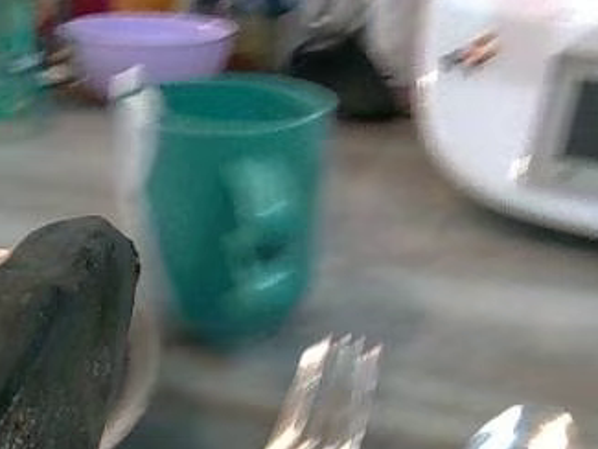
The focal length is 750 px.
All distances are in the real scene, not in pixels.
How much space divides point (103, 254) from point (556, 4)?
1.255 ft

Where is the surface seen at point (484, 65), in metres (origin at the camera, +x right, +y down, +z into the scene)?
(0.103, -0.088, 0.409)

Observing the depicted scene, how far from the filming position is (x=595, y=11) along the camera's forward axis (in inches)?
15.71

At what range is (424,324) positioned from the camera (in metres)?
0.307

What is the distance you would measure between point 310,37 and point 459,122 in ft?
0.895

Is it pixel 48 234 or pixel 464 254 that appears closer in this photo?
pixel 48 234

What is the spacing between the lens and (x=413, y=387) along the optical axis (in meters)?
0.263

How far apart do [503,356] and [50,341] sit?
24.2cm

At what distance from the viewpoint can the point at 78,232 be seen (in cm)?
8.9

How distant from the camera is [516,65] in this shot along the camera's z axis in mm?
403

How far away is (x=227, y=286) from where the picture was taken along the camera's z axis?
0.812ft

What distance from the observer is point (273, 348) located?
28.1cm

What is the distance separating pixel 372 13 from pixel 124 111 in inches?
16.21

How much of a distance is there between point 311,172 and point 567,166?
0.178m

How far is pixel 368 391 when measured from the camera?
25.9 centimetres

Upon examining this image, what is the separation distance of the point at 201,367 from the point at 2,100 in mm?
350

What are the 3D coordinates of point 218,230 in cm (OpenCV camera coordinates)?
(-2.6, 0.2, 24.0)

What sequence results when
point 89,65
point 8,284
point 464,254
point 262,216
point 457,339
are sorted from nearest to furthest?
point 8,284
point 262,216
point 457,339
point 464,254
point 89,65

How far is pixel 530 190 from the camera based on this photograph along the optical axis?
0.374m

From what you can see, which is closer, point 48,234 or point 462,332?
point 48,234

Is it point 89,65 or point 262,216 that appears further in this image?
point 89,65

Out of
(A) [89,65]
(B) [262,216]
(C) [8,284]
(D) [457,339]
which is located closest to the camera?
(C) [8,284]

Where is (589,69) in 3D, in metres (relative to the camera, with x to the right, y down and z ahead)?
(0.153, -0.082, 0.387)
